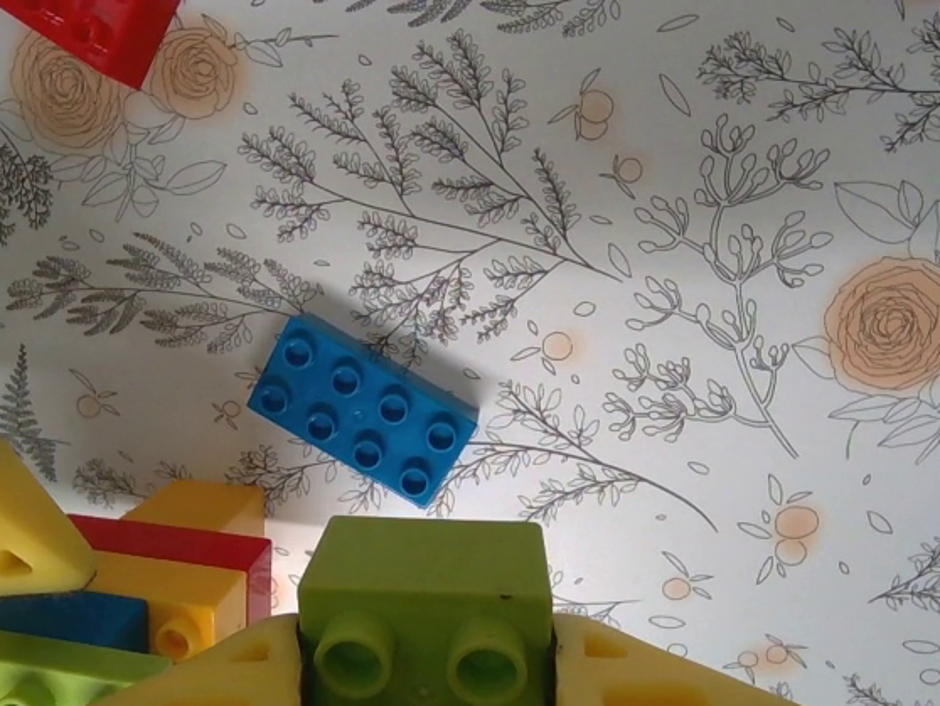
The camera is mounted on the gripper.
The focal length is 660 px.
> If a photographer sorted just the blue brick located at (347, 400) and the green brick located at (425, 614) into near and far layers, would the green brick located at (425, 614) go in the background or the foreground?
The foreground.
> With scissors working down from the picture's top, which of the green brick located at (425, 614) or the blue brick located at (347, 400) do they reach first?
The blue brick.
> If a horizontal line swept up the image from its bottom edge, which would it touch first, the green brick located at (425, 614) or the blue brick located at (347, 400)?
The green brick.
